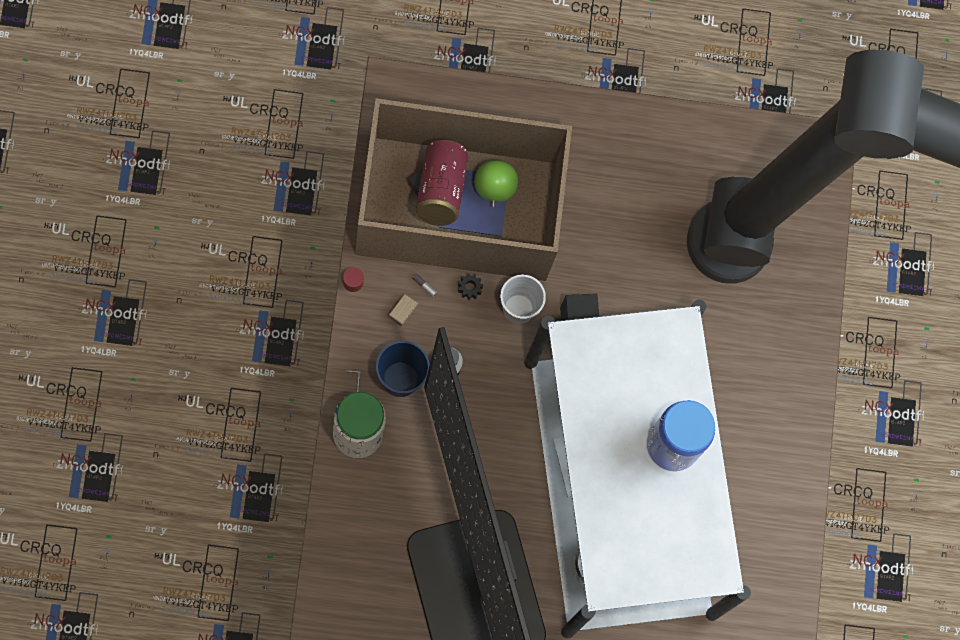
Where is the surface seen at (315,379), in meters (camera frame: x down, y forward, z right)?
(0.111, 4.392, -0.308)

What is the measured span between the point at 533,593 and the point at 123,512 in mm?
1067

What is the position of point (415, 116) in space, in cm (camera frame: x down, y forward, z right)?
(-31.0, 357.2, -9.8)

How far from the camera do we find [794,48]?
4624 millimetres

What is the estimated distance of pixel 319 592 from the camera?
11.552 feet

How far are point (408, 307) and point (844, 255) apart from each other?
2.291 feet

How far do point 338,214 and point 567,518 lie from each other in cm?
110.9

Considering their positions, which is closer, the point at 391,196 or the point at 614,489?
the point at 614,489

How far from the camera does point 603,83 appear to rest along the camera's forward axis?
4.58m

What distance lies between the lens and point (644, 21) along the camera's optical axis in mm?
4614

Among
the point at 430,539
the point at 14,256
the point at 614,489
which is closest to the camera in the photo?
the point at 614,489

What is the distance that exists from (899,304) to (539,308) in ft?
3.87

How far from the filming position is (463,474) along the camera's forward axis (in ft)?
10.78

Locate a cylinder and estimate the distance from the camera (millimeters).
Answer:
[353,279], 3610 millimeters

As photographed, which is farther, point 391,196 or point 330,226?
point 330,226

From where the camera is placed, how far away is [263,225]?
445.6 centimetres

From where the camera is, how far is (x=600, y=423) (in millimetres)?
3347

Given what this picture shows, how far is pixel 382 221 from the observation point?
3.66m
